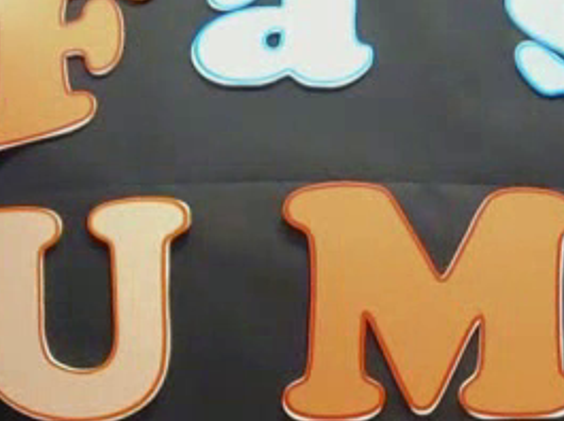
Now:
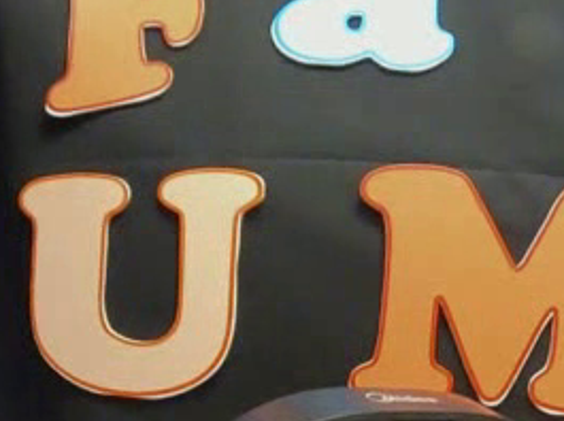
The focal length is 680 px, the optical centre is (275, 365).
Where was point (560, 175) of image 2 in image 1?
[482, 183]
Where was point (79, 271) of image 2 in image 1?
[18, 304]
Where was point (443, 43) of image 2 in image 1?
[362, 56]
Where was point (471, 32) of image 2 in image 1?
[390, 43]
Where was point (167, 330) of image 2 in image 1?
[105, 357]
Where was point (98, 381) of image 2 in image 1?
[45, 409]
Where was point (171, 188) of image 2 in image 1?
[100, 219]
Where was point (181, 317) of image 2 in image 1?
[119, 345]
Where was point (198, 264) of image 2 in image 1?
[131, 293]
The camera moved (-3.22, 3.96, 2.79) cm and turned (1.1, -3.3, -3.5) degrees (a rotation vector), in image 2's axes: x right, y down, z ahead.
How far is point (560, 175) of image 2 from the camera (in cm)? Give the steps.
Match in image 1: (482, 183)
Lens distortion: too large to triangulate
Depth by eye ≈ 73.4 cm
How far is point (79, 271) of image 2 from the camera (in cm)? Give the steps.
Match in image 1: (18, 304)
Lens distortion: too large to triangulate
Depth by eye ≈ 81.8 cm
